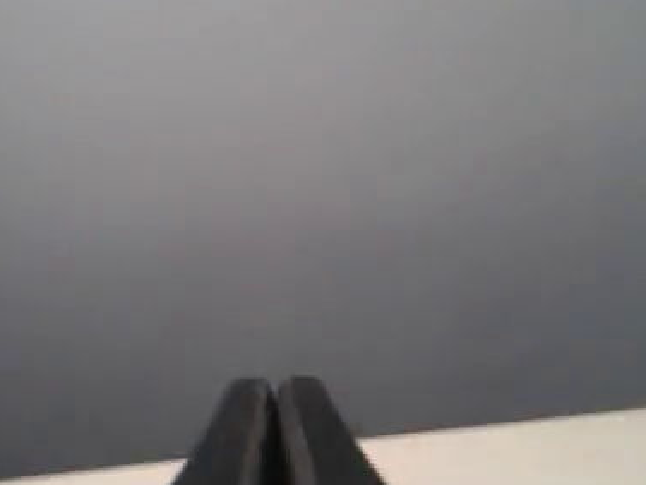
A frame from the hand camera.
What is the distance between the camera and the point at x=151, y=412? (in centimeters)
95.4cm.

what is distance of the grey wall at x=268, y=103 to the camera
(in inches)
33.4in.

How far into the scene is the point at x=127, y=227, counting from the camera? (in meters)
0.862m.

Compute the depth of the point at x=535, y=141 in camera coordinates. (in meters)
0.944m.

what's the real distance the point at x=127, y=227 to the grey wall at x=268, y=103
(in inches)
7.6in.

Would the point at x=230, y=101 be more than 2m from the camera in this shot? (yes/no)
No.

